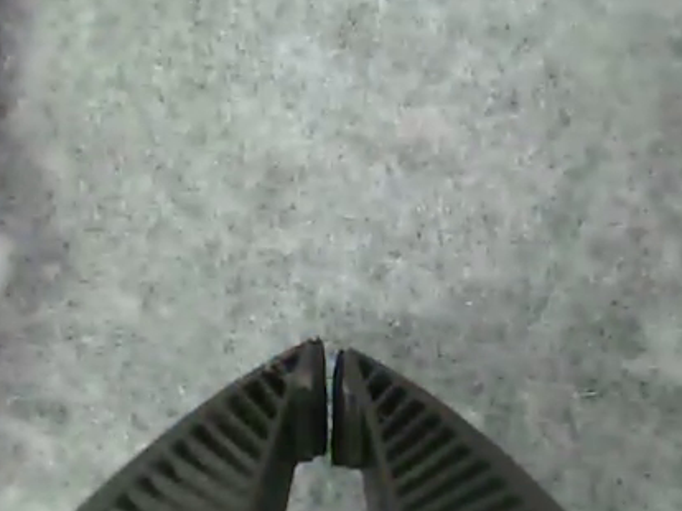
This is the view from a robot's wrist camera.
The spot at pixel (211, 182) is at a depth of 14.6 cm.
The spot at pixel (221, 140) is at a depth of 14.8 cm.
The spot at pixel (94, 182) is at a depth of 14.6 cm.
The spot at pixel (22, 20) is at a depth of 15.2 cm.
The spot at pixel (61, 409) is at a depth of 13.8 cm.
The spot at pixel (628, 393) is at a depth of 14.0 cm.
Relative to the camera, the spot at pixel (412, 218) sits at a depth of 14.5 cm.
